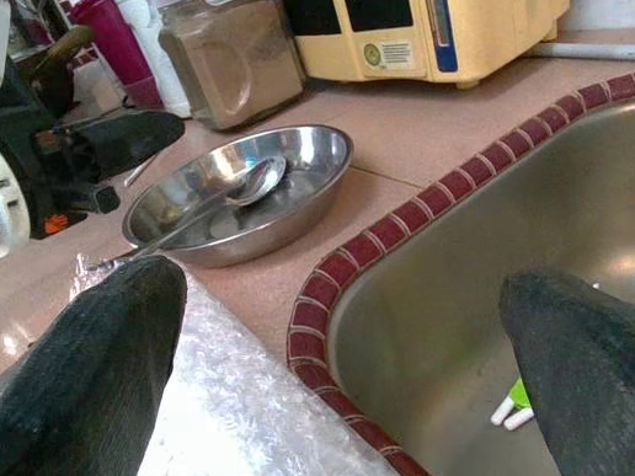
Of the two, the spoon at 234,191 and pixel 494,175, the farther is the spoon at 234,191.
